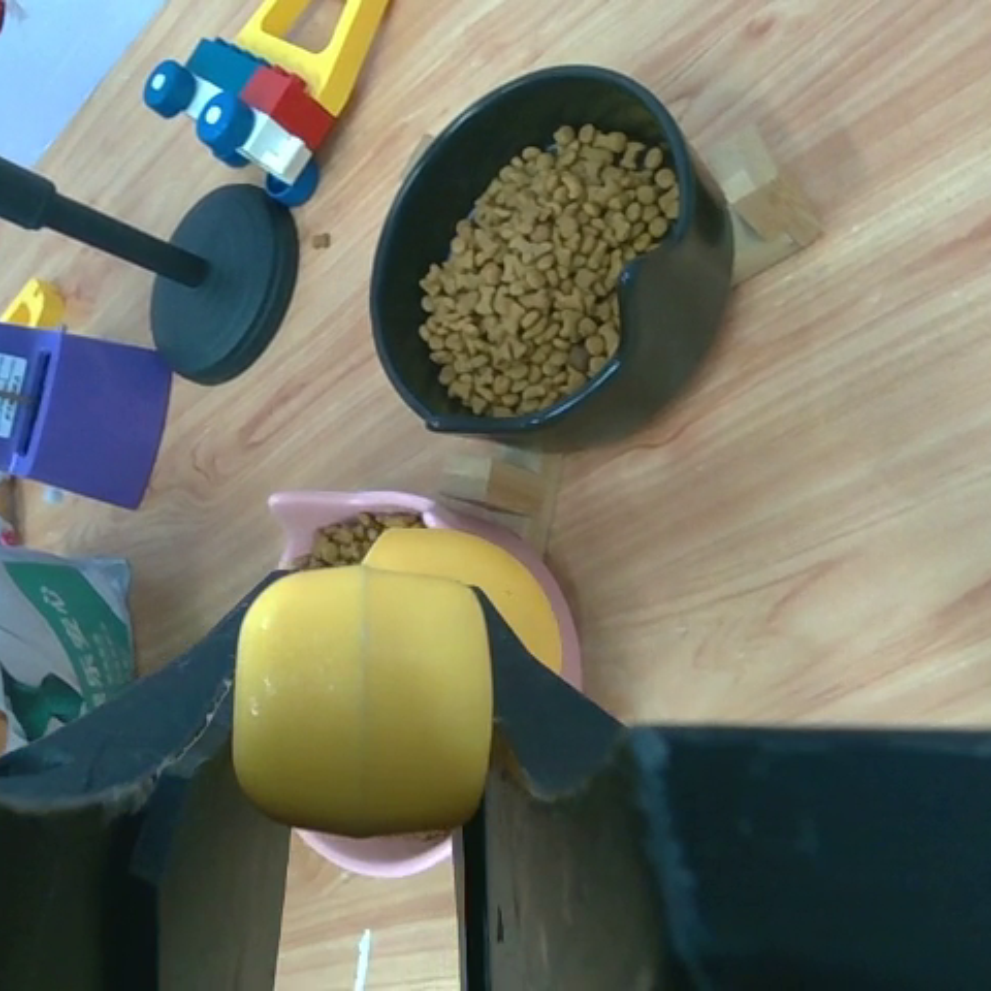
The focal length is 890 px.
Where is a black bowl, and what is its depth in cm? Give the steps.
Location: (574, 93)
Edge pixels: (523, 444), (587, 68)
Size in the image = sqrt((587 - 523)^2 + (444 - 68)^2) = 381 px
Physical size ≈ 12.4 cm
Depth = focal length * physical size / size in the image = 890 * 12.4 / 381 = 29.0 cm
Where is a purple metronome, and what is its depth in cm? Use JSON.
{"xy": [34, 401], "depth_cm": 47.2}
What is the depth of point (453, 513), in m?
0.288
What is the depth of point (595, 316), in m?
0.290
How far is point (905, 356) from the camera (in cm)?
25.9
